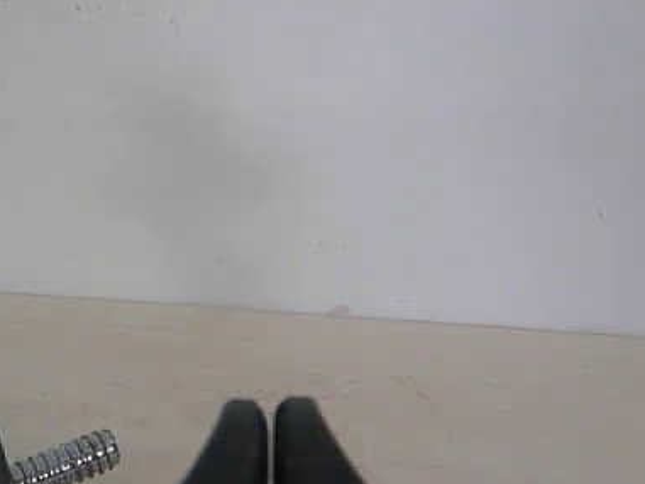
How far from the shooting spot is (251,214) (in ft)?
2.459

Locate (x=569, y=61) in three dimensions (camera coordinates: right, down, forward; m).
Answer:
(0.184, -0.135, 0.634)

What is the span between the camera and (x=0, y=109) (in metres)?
0.780

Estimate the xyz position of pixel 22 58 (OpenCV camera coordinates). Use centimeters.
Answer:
(-27.5, -16.8, 75.3)

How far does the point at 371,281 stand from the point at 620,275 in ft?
0.664

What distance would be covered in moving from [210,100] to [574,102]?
29.8cm

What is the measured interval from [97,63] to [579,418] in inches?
19.40

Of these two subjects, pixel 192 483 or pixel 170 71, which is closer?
pixel 192 483

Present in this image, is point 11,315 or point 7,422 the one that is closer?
point 7,422

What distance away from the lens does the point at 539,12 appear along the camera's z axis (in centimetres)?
62.7

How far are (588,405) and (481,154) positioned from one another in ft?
0.685

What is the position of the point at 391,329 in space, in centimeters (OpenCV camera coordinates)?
(6.0, 7.5, 72.6)

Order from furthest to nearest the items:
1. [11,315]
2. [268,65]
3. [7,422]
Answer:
1. [11,315]
2. [268,65]
3. [7,422]

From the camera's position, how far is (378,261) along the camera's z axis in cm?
73.4

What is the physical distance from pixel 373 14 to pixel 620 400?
33.9 cm

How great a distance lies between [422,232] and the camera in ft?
2.340

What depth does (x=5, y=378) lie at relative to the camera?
674 millimetres

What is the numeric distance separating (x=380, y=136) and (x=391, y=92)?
38mm

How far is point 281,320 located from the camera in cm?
75.3

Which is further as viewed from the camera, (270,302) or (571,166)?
(270,302)

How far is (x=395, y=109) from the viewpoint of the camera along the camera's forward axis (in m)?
0.681

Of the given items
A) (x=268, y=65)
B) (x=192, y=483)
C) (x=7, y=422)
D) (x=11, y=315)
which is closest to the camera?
(x=192, y=483)

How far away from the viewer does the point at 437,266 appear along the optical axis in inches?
28.35
